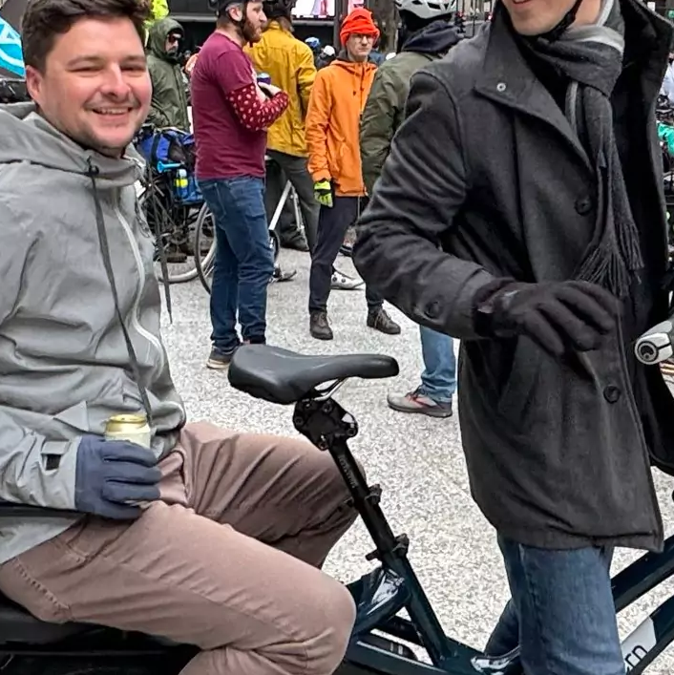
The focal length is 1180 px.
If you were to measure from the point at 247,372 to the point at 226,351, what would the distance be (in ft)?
15.8

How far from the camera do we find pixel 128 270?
2168 millimetres

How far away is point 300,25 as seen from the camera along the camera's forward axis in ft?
156

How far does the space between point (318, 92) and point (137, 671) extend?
595 centimetres

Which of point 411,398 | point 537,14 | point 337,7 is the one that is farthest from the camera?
point 337,7

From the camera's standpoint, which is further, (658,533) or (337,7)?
(337,7)

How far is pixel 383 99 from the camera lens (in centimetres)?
672

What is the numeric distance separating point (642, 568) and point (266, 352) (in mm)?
821

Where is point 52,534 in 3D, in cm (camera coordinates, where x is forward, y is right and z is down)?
(203, -48, 33)

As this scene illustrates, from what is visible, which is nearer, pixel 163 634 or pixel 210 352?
pixel 163 634

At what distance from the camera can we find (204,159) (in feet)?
21.9

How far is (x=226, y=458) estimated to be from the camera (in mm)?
2473

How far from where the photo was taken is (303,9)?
46082 mm

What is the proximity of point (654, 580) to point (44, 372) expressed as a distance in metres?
1.18

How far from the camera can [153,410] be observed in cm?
228

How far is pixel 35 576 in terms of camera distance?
2035mm

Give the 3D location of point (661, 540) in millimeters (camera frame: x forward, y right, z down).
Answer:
(2001, 566, 355)

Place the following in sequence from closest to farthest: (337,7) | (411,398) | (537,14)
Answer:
1. (537,14)
2. (411,398)
3. (337,7)

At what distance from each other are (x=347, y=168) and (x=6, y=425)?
18.5 ft

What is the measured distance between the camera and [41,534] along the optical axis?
2022mm

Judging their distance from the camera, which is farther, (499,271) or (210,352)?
(210,352)

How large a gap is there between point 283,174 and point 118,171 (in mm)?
6986

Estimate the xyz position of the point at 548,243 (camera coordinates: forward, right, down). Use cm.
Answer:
(189, 34, -15)
